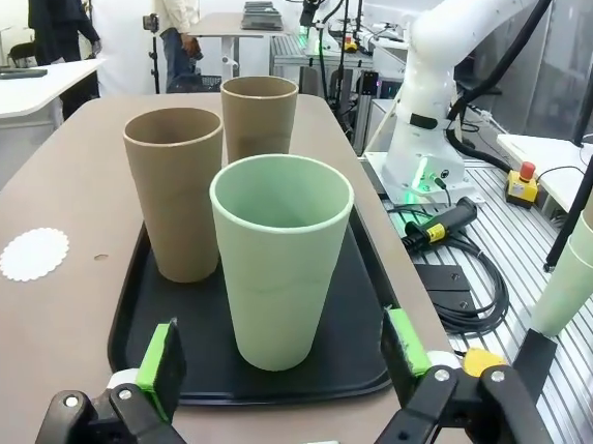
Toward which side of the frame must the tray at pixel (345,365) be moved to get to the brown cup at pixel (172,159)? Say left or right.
left
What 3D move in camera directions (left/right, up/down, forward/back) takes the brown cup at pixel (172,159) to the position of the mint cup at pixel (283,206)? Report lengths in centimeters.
right: 8.4 cm; down: 3.5 cm; forward: 0.0 cm
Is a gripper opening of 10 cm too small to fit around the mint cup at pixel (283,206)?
no
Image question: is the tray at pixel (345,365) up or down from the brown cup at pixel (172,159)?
down
